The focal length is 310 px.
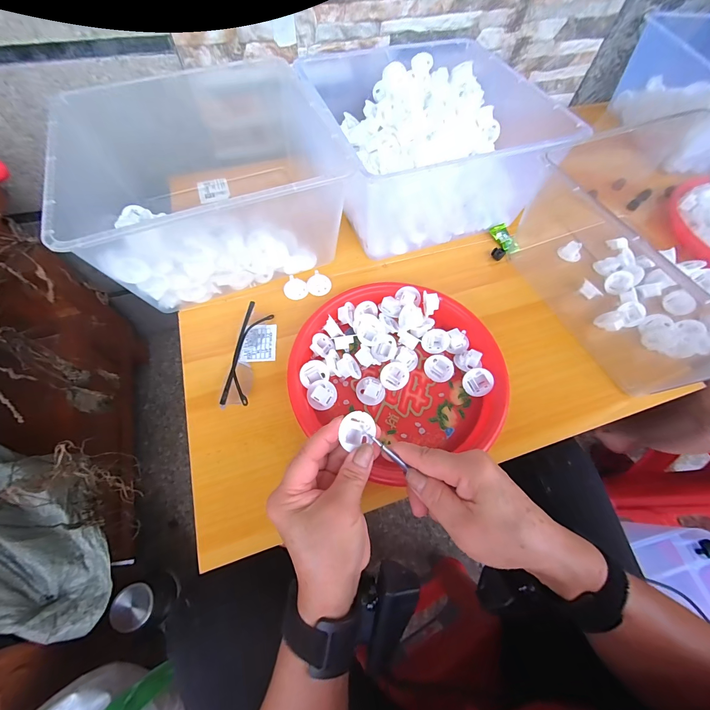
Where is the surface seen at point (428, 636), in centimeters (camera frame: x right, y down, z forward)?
(10.4, 39.7, 44.3)

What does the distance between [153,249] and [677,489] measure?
0.991 m

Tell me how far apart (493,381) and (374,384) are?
0.132 m

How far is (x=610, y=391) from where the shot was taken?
366 mm

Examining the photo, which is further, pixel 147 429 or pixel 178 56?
pixel 147 429

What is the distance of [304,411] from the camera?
336 millimetres

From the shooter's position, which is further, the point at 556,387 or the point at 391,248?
the point at 391,248

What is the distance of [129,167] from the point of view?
0.477 m

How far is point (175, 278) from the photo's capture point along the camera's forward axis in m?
0.365

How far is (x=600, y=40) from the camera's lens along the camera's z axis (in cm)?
56.7

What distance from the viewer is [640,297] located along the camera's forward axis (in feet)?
1.392

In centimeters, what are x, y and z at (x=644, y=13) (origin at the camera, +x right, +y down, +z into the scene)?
(49.8, -58.8, 54.1)

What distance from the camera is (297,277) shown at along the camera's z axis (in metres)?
0.431

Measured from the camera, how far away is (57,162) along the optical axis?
33.2 centimetres

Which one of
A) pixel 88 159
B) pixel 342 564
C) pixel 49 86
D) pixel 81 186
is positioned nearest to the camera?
pixel 342 564

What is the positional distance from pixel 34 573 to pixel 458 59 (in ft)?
3.124

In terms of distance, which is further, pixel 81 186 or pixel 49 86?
pixel 49 86

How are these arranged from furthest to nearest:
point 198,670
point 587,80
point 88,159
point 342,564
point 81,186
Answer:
point 587,80, point 88,159, point 81,186, point 198,670, point 342,564

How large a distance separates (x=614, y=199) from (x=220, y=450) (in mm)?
705

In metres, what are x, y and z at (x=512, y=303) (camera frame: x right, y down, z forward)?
(0.213, -0.070, 0.426)

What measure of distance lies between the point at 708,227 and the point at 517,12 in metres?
0.449

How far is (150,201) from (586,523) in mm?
725

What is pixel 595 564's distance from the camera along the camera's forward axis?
214 mm
